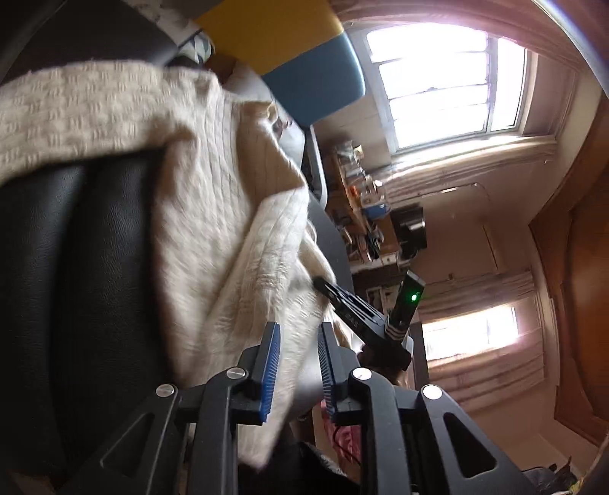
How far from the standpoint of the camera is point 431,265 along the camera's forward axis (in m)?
2.776

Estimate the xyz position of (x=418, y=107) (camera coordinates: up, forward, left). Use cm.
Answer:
(110.3, 120.4, -83.6)

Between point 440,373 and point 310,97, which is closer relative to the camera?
point 310,97

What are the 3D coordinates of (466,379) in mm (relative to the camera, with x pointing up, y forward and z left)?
(-1462, 2140, -2123)

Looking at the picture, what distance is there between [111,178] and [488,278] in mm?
3527

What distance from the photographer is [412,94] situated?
3.625 ft

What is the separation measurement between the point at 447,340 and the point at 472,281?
85.5 cm

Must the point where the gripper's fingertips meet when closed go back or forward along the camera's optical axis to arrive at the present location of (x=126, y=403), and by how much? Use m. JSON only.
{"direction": "back", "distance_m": 0.024}

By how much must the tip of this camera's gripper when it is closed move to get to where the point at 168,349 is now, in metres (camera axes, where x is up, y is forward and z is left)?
(-0.033, 0.025, 0.104)

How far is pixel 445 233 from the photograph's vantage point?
2745 millimetres

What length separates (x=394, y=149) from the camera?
1536 millimetres

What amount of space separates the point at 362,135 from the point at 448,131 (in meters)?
0.830

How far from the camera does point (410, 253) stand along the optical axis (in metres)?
2.472

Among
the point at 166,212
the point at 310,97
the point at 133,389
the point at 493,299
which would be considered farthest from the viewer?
the point at 493,299

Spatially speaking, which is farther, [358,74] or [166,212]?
[358,74]

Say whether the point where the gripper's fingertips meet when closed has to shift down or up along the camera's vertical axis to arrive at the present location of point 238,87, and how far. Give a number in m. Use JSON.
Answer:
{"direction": "up", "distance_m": 0.580}

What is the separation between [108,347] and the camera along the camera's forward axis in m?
0.111

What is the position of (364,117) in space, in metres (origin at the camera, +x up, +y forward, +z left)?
(0.941, 1.240, -0.417)

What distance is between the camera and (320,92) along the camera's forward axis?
31.64 inches

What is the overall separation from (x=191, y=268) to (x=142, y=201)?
3.01 inches

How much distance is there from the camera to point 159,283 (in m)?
0.163

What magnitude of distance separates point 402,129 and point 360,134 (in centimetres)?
37.2

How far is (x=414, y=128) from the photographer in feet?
4.542

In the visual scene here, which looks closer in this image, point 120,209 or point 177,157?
point 120,209

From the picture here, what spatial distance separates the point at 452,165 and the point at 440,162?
0.371 ft

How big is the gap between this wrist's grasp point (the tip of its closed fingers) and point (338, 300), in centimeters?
16.1

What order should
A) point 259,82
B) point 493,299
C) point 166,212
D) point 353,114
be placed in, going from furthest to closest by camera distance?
1. point 493,299
2. point 353,114
3. point 259,82
4. point 166,212
